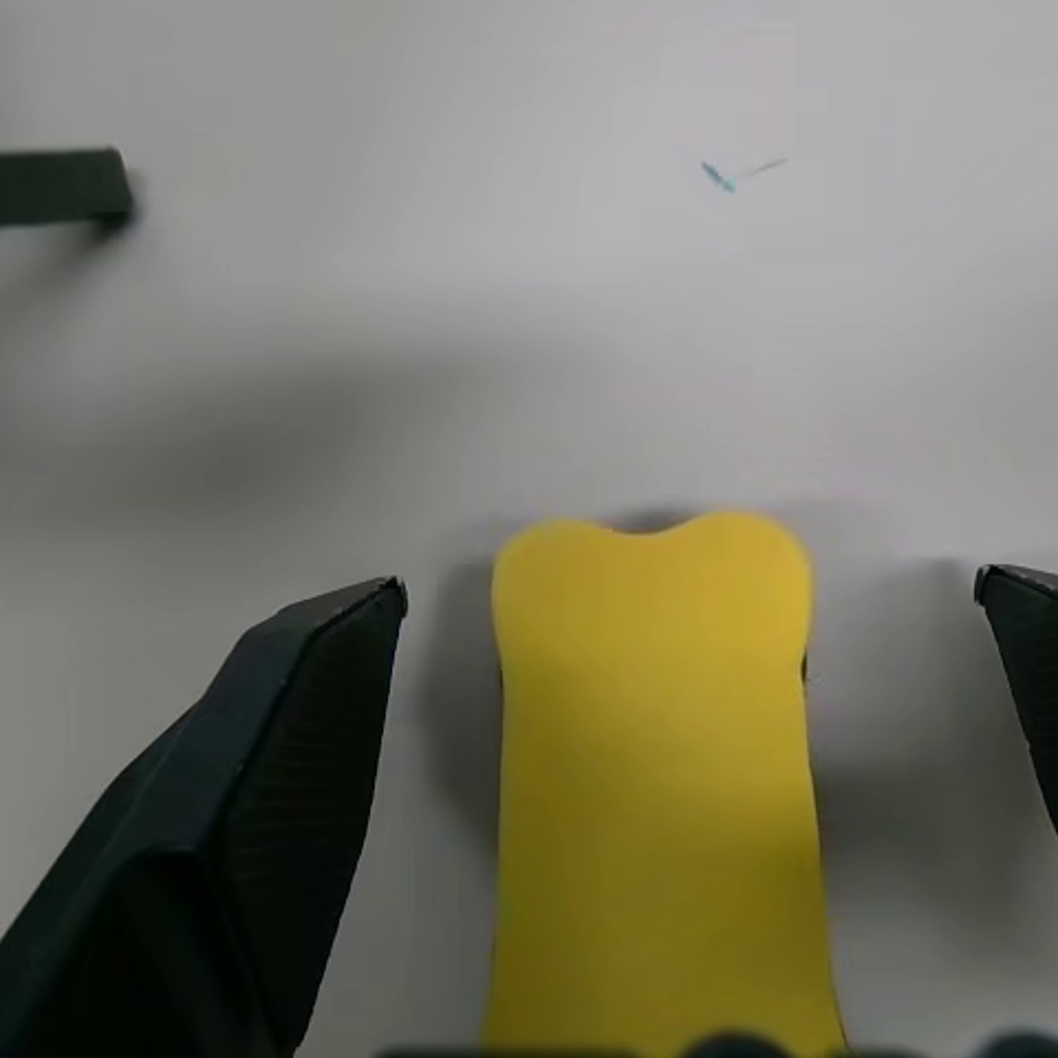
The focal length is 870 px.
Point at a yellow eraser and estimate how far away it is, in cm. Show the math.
Position in the image: (660, 770)
Endpoints: (499, 784), (814, 784)
Size in pixels = 814 − 499 = 315 px
True size ≈ 3.1 cm
Distance from the camera = focal length × true size ÷ size in pixels = 870 × 3.1 ÷ 315 = 8.6 cm
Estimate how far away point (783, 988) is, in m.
0.08
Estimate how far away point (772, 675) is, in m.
0.09
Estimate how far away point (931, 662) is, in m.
0.10
